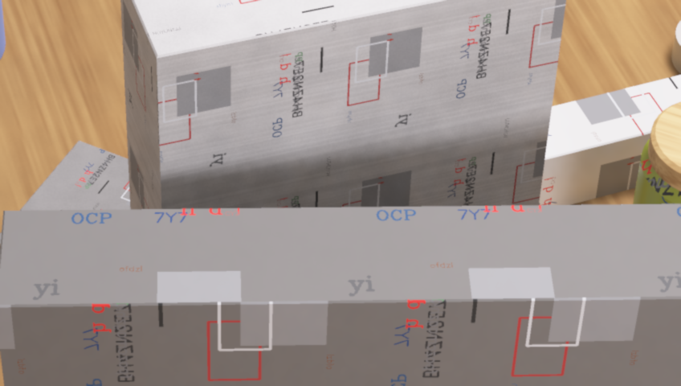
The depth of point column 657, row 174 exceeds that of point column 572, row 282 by 0.17 meters.
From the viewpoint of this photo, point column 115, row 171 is 1.25 meters away.
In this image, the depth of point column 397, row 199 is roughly 1.07 meters.
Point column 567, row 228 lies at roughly 0.97 meters from the camera.
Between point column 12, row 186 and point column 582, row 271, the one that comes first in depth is point column 582, row 271.
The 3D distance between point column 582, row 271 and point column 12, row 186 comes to 0.43 meters.
